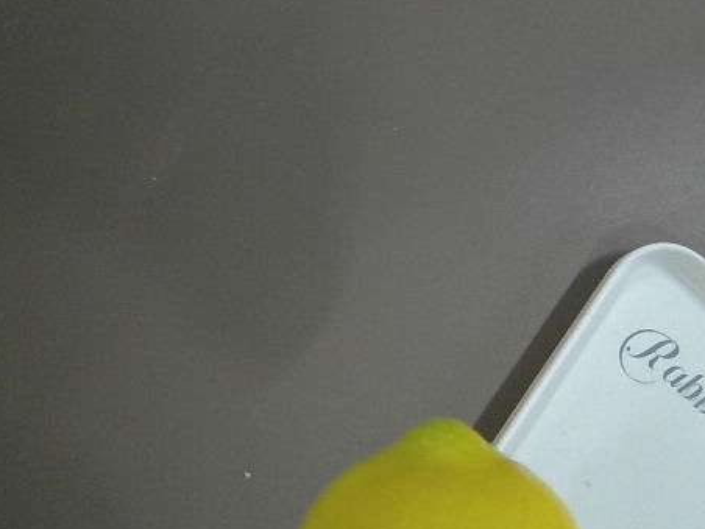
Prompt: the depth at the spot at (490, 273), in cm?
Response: It's about 31.6 centimeters away.

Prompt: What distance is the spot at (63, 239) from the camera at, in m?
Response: I'd say 0.276 meters.

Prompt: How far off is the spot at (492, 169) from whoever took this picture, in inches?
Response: Somewhere near 12.6 inches.

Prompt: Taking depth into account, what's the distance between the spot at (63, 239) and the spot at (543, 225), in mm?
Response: ~199 millimeters

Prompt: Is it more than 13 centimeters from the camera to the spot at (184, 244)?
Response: yep

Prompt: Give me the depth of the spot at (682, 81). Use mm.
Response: It's about 346 millimeters away.

